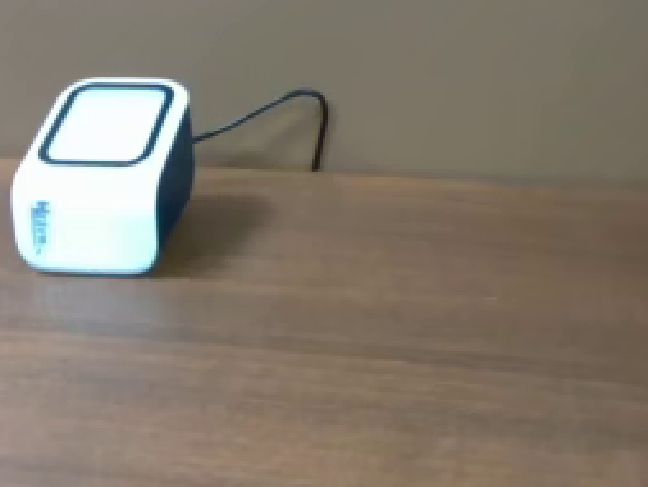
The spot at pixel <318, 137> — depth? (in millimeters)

638 mm.

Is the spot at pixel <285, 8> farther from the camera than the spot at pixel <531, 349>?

Yes.

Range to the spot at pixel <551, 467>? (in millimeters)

353 mm.

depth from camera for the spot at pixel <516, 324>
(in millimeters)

447 mm.

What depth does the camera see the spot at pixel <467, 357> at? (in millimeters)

424 mm.

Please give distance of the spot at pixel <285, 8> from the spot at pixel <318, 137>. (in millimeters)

100 mm.

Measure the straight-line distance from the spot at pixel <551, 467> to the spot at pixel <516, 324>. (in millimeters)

108 mm.

